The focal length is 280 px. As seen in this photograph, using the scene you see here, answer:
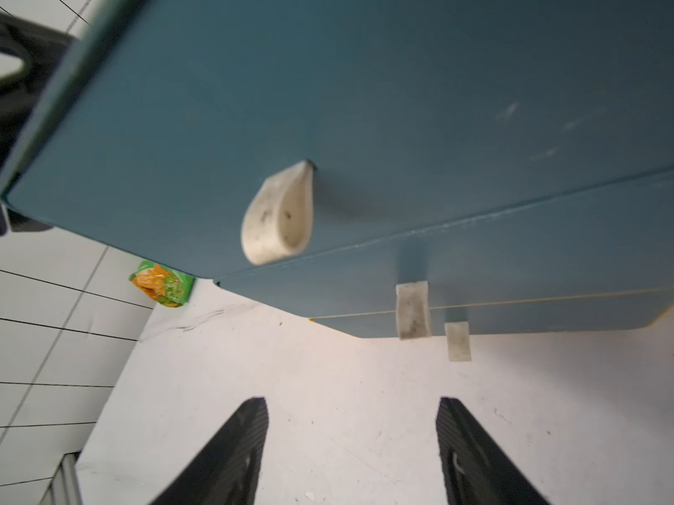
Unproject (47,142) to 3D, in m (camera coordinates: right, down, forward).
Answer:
(-0.067, -0.024, 0.070)

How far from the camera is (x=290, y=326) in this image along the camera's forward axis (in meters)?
0.315

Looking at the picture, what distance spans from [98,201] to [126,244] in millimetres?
28

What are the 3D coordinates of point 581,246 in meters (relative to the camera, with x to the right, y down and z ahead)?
(0.070, -0.002, 0.076)

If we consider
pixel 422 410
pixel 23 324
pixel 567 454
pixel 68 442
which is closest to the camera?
pixel 567 454

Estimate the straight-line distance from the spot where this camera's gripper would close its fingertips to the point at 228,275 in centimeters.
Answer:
7.9

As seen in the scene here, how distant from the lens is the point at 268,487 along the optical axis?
0.832 feet

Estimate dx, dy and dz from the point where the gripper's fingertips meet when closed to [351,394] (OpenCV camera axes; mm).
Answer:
(7, 62, 146)

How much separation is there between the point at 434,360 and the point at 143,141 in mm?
212

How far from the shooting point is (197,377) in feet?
1.240

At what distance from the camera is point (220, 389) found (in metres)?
0.342

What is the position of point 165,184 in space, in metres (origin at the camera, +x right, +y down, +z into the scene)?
(-0.045, -0.017, 0.077)

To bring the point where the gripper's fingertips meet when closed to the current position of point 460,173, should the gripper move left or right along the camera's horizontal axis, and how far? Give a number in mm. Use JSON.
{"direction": "right", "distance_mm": 20}

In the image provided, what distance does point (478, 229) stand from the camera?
0.075 metres

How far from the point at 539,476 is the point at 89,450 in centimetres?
62.0

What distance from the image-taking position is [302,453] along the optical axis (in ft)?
0.808

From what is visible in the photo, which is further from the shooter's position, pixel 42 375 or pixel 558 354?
pixel 42 375

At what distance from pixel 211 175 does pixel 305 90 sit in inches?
1.39

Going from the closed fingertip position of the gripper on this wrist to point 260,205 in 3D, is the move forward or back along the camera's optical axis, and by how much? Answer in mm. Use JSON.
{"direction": "back", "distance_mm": 33}

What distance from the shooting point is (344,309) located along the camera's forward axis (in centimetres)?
16.8

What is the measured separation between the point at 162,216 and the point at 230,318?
1.057 ft

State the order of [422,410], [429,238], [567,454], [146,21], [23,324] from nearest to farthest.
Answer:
1. [146,21]
2. [429,238]
3. [567,454]
4. [422,410]
5. [23,324]

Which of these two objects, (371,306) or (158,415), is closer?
(371,306)

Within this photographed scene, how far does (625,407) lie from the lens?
0.143m

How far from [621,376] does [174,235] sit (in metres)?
0.231

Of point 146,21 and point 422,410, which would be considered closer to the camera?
point 146,21

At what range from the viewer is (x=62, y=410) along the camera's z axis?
1.659ft
